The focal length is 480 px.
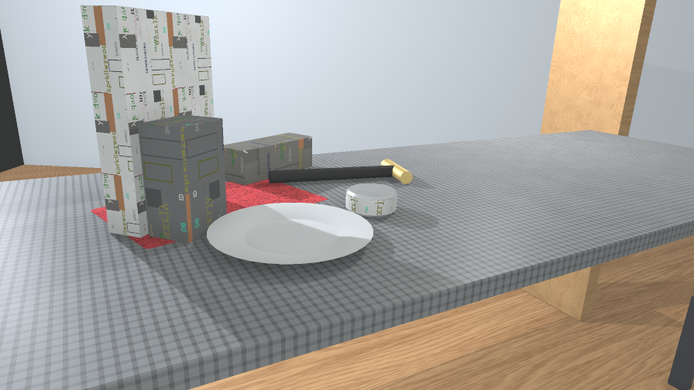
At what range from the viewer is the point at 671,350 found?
1.754m

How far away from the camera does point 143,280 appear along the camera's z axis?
21.39 inches

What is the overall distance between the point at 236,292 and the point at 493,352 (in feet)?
4.684

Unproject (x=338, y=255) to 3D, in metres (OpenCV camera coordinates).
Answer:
(-0.011, 0.075, 0.589)

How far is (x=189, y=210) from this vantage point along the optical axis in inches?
25.01

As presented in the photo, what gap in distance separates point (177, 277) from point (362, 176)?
49.9cm

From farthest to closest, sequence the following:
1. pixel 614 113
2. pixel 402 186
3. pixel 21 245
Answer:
pixel 614 113 → pixel 402 186 → pixel 21 245

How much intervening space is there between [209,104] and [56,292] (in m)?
0.379

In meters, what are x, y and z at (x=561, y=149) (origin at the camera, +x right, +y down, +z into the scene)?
(0.609, -0.129, 1.353)

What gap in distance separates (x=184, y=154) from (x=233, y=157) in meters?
0.303

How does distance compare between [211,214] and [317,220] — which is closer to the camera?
[211,214]

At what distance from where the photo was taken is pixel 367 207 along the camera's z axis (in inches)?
29.93

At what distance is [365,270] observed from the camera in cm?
58.5

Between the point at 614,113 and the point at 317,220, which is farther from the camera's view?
the point at 614,113

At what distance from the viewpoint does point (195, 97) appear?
74.1 cm

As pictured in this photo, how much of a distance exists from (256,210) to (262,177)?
0.217 meters

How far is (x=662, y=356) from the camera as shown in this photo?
172.0 centimetres

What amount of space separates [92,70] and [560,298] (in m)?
1.934

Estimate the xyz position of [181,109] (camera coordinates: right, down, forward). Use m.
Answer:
(-0.247, -0.128, 0.711)

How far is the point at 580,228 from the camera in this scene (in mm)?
748

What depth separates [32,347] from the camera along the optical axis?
42.0cm

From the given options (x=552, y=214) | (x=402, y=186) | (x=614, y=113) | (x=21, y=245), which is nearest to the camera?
(x=21, y=245)
